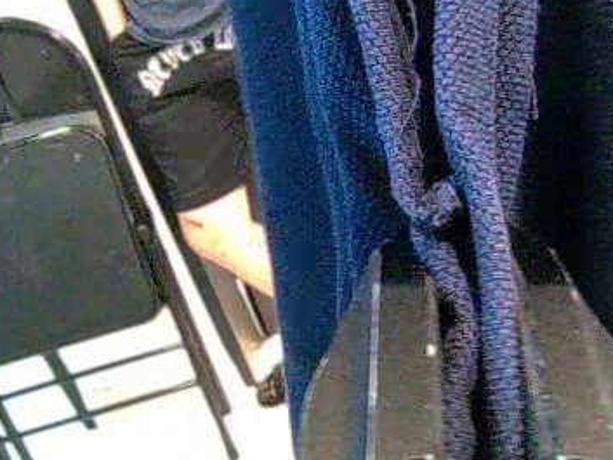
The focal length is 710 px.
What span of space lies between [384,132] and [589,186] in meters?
0.038

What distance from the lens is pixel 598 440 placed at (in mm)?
65

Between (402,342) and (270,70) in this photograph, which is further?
(270,70)

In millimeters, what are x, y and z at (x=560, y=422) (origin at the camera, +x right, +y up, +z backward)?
(24, -18, -66)

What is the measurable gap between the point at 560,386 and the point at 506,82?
0.118ft

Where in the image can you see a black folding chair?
(35, 249)

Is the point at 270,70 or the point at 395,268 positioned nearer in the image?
the point at 395,268

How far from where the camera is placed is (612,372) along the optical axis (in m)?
0.069

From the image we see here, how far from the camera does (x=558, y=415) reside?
0.218 ft

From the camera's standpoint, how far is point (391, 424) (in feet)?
0.216

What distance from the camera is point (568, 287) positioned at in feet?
0.253

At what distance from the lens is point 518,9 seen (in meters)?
0.079

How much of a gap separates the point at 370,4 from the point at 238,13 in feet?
0.174

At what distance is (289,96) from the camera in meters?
0.120

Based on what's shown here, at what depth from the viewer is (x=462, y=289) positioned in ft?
0.256

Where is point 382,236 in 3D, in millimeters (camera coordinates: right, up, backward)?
(10, -1, -93)

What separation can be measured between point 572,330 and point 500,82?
0.099ft
